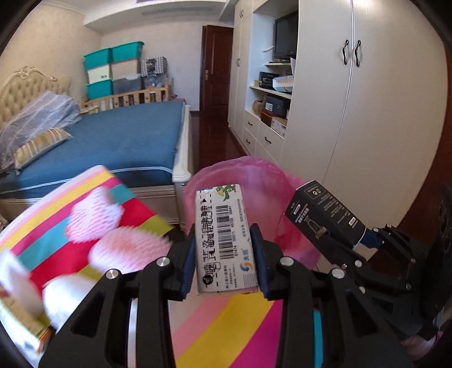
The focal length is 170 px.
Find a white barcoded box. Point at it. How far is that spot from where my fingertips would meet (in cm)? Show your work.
Where the fingertips would meet: pixel (225, 231), depth ≈ 13.1 cm
White barcoded box: pixel (225, 238), depth ≈ 9.9 cm
Ahead = object depth − fingertip depth = 9.9 − 13.1 = -3.2 cm
Right of the fingertips ≈ 0.0 cm
Down from the fingertips ≈ -0.4 cm
Straight-line distance = √(ahead² + right² + down²) = √((-3.2)² + 0.0² + (-0.4)²) = 3.2 cm
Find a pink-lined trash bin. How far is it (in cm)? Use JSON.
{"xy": [249, 175], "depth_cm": 36.7}
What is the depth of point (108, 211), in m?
0.19
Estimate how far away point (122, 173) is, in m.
0.70
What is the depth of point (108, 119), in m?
1.25
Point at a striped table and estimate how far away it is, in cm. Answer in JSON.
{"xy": [226, 334], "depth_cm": 13.0}
